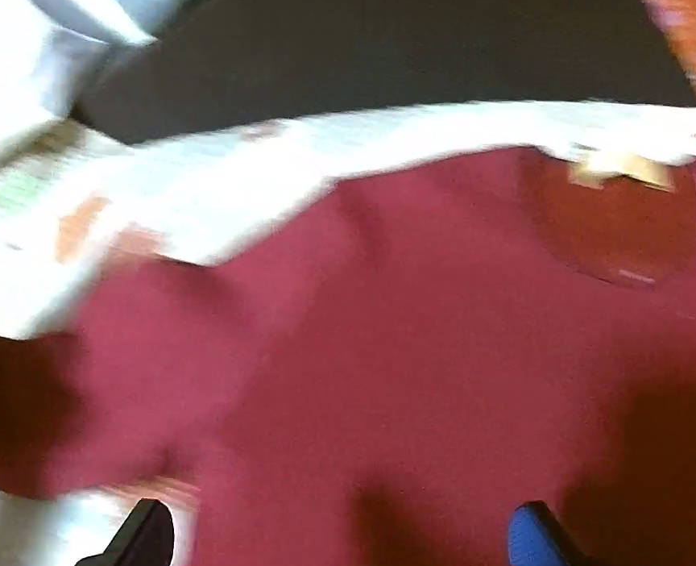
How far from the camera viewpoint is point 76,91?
53.2 centimetres

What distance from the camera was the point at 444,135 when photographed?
0.320 m

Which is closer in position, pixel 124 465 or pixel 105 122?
pixel 124 465

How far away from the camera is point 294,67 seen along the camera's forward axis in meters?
0.411

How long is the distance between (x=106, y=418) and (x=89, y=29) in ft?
1.949

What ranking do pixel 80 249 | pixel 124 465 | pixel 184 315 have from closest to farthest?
pixel 124 465 → pixel 184 315 → pixel 80 249

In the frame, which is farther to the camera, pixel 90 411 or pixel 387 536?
pixel 90 411

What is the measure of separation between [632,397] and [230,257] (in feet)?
0.750

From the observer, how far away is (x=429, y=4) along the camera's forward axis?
1.086ft

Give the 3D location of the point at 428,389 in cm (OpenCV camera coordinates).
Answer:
(3.2, 4.2, 19.4)

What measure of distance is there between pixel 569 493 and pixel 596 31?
1.031ft

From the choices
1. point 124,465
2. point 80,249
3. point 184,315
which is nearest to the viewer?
point 124,465

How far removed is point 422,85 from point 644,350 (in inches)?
11.25

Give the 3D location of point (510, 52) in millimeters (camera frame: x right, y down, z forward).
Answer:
(121, -179, 334)

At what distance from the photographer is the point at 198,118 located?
48.7cm

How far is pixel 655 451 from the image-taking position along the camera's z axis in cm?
14.5

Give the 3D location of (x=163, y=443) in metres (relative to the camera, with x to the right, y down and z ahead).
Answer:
(-0.089, 0.075, 0.219)

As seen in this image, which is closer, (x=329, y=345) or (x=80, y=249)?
(x=329, y=345)

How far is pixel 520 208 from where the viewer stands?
237mm

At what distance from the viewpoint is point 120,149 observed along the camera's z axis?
535 millimetres

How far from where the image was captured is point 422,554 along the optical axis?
15.1cm

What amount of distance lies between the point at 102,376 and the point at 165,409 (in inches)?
2.18

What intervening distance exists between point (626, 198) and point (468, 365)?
0.406 ft
